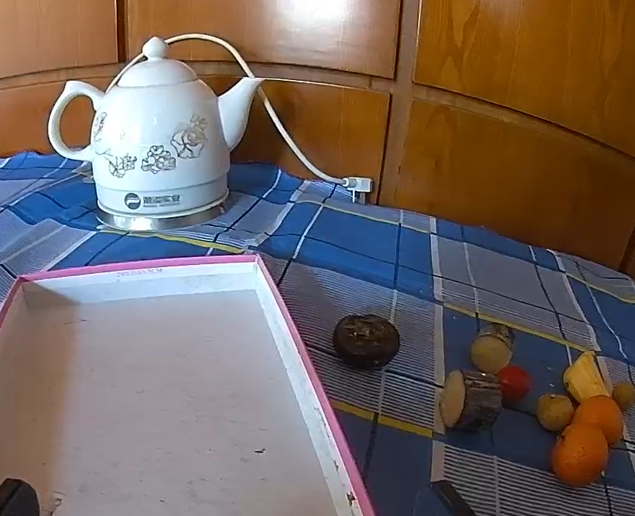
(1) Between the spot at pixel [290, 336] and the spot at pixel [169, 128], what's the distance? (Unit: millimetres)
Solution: 253 millimetres
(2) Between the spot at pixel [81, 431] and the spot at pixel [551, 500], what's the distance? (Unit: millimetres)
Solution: 274 millimetres
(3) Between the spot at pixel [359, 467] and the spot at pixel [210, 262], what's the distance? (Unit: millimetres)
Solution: 184 millimetres
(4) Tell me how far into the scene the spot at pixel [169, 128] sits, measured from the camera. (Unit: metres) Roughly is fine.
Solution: 0.40 metres
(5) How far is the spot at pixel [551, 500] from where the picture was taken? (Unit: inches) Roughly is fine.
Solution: 8 inches
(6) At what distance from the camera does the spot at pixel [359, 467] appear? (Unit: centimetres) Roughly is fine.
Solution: 22 centimetres
